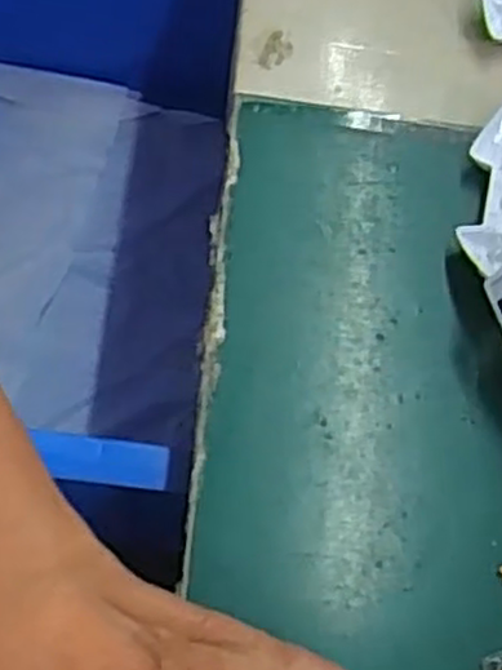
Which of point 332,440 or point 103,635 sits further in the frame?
point 332,440

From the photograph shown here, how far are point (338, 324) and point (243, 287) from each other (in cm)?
4.5

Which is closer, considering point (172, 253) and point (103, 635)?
point (103, 635)

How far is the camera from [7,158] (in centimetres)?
83.7

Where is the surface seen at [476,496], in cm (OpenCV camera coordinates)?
(9.2, 6.5, 36.0)

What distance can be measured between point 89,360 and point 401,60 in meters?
0.44

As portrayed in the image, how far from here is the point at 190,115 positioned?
86.2 cm

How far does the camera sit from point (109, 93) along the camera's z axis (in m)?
0.87

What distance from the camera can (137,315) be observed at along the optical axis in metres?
0.80

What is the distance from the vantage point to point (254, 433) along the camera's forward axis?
360 mm

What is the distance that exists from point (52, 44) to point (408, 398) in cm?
61.7

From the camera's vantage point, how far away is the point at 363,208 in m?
0.41

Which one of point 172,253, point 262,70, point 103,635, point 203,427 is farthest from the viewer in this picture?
point 172,253

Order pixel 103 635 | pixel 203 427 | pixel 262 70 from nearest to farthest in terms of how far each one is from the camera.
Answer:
pixel 103 635, pixel 203 427, pixel 262 70

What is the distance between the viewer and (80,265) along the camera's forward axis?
80.8cm

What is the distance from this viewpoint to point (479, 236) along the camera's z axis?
0.40 m

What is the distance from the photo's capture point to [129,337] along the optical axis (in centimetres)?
79.1

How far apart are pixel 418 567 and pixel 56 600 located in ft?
0.49

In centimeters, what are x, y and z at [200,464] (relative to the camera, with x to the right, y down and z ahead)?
(-1.9, 5.1, 35.6)

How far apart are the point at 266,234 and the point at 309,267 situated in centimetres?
2.5

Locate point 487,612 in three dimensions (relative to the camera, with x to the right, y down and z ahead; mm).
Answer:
(91, 107, 342)

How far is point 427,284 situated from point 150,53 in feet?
1.75

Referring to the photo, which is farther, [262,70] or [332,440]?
[262,70]
